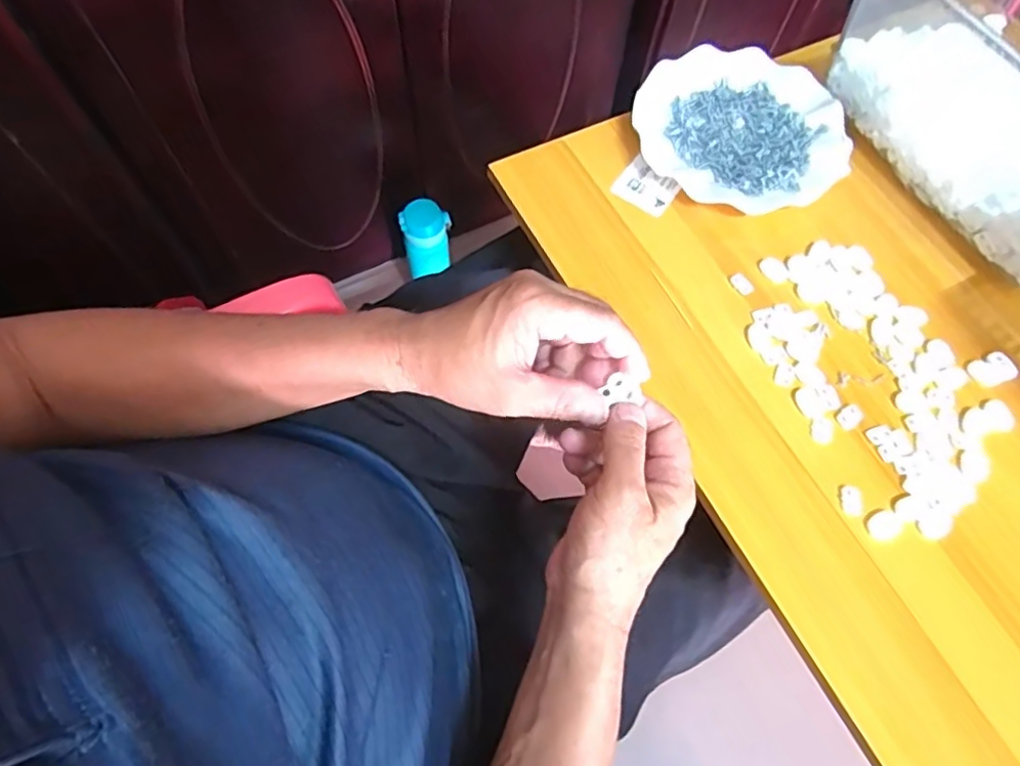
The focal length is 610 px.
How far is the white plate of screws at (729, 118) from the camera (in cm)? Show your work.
Opposite edges: (631, 123), (845, 123)
Actual size ≈ 19.1 cm
Apparent size = 845 − 631 = 214 px
Depth = focal length × actual size ÷ apparent size = 610 × 19.1 ÷ 214 = 54.4 cm
